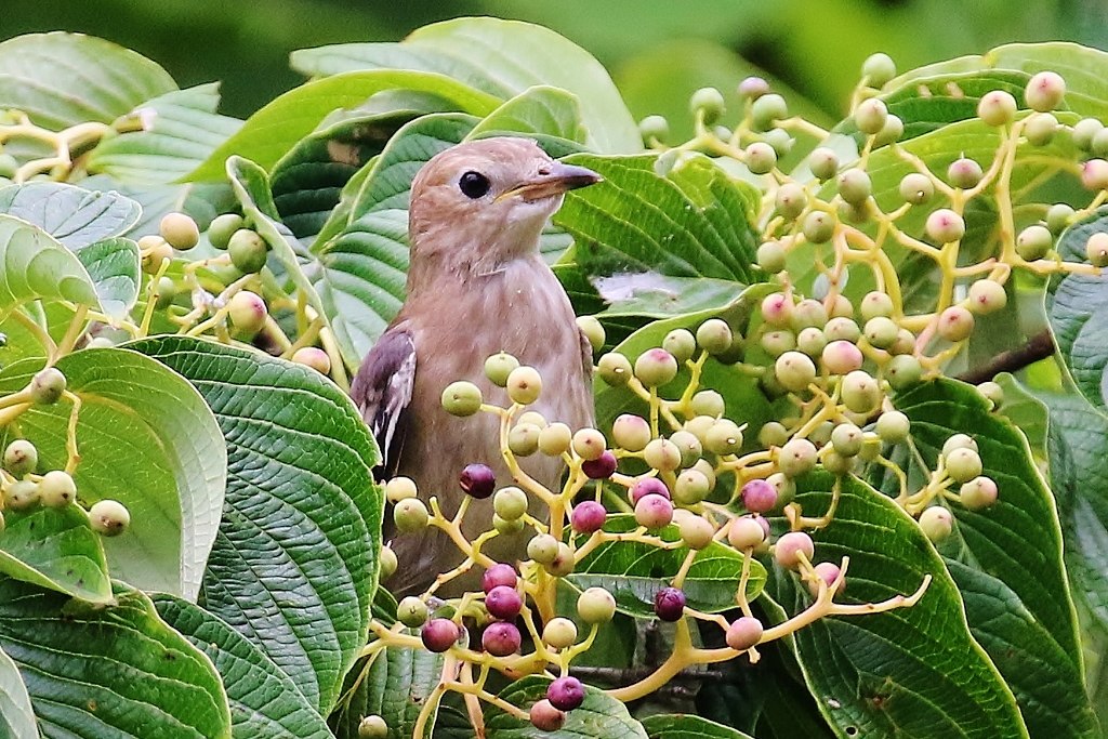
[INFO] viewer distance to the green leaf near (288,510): 0.52 m
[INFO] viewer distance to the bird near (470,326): 0.69 m
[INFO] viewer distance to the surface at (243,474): 0.52 m
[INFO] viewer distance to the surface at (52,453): 0.52 m
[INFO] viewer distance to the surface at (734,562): 0.52 m
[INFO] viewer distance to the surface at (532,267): 0.69 m
